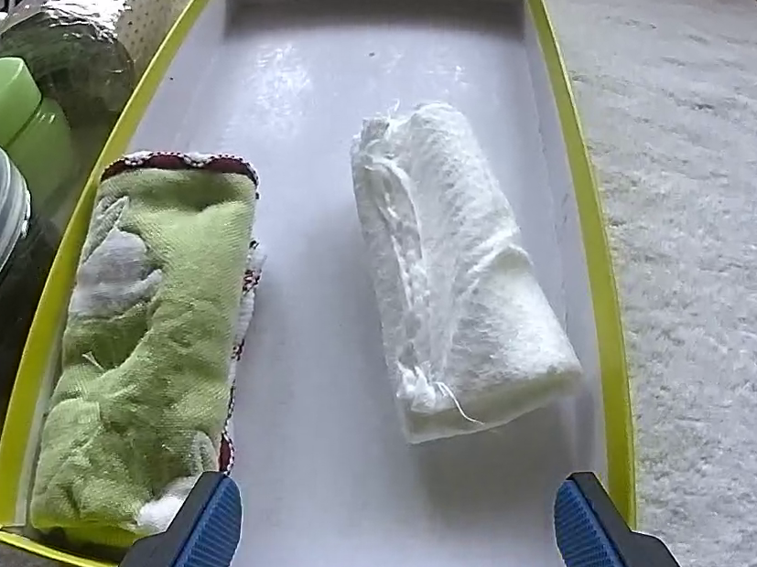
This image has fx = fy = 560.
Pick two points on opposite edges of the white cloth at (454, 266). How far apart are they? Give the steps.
Physical span ≈ 4.1 cm
Endpoints: (374, 288), (523, 248)
Span in the image = √((523 − 374)² + (288 − 248)²) = 154 px
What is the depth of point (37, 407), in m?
0.129
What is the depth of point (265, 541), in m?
0.138
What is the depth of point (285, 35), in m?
0.238
